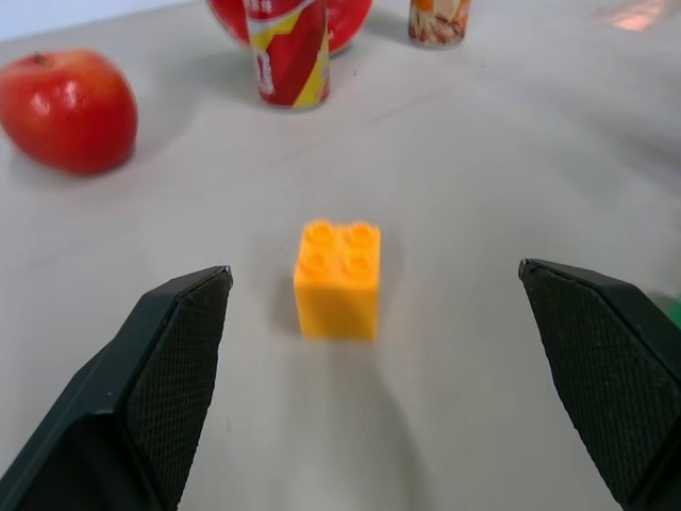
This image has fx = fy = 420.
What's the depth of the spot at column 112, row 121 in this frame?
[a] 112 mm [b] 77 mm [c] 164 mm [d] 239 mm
[d] 239 mm
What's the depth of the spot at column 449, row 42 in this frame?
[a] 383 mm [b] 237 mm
[a] 383 mm
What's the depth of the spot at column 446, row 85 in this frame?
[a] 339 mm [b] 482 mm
[a] 339 mm
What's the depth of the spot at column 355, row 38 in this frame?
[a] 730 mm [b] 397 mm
[b] 397 mm
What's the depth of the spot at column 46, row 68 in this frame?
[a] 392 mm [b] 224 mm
[b] 224 mm
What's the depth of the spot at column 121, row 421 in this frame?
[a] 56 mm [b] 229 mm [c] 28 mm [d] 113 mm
[a] 56 mm
